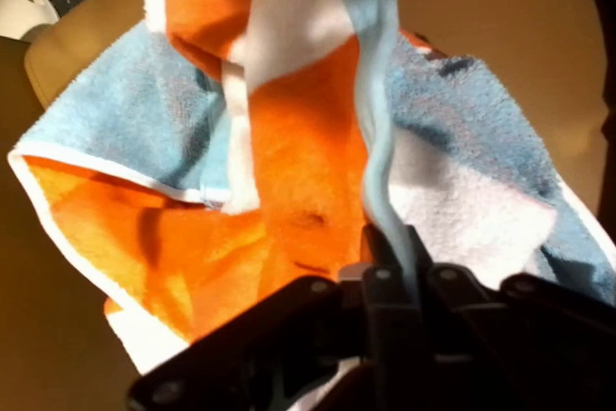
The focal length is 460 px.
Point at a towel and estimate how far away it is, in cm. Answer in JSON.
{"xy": [189, 162], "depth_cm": 26.6}
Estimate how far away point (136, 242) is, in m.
0.251
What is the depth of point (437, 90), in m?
0.216
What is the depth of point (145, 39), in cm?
27.1
